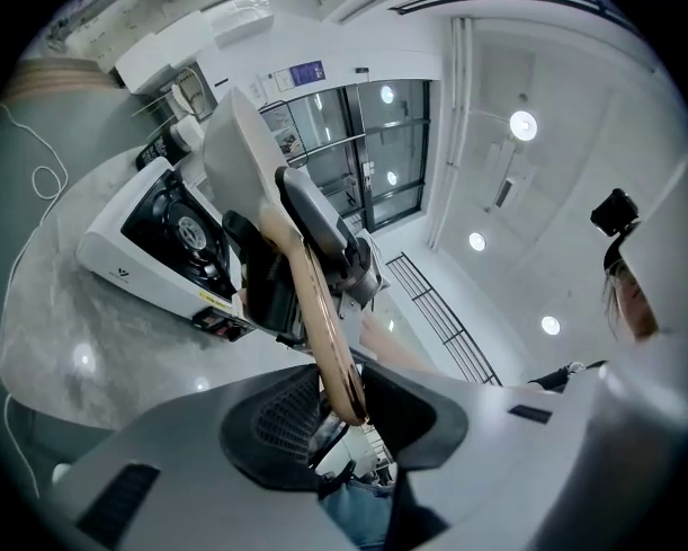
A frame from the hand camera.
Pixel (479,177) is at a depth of 323cm.
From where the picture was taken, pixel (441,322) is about 416cm away.
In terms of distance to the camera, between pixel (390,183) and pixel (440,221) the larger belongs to pixel (440,221).
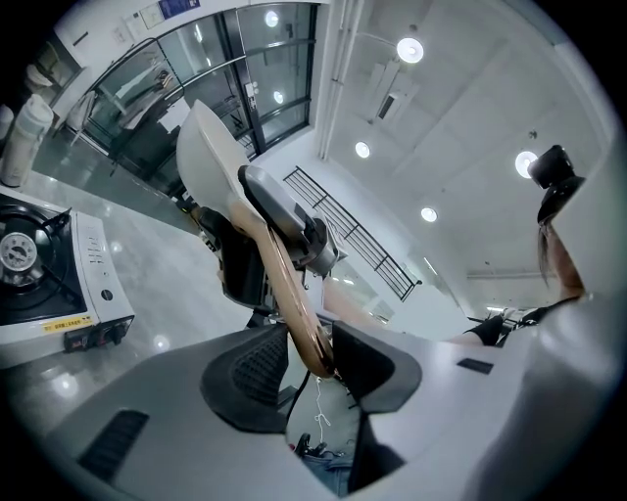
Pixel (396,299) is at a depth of 438cm.
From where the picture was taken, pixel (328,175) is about 504cm away.
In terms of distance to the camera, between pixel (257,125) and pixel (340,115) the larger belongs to pixel (340,115).
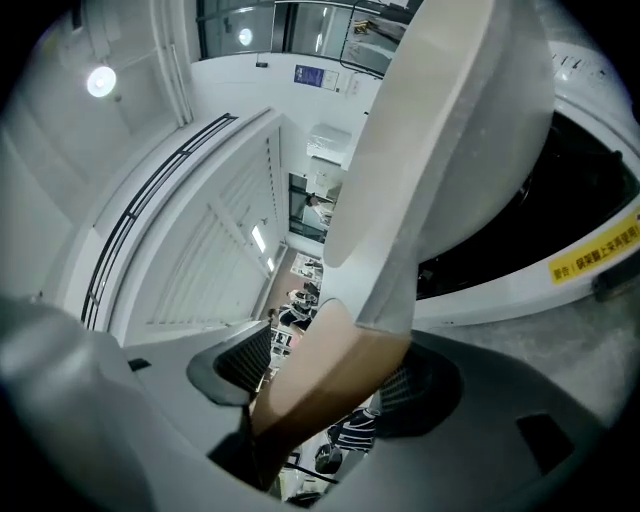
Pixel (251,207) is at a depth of 318cm.
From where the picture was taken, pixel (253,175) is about 273cm away.
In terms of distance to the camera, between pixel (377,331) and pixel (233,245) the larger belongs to pixel (233,245).
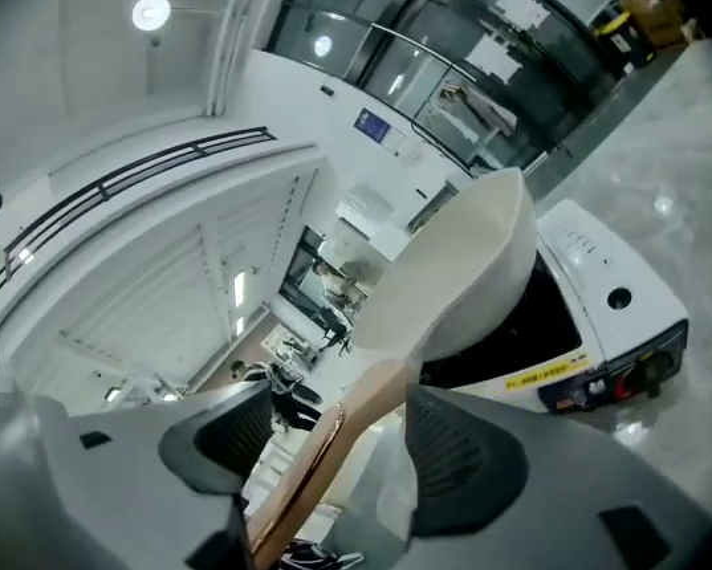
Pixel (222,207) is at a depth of 169cm.
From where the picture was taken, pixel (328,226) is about 355cm away.
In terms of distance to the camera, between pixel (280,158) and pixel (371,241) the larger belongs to pixel (371,241).
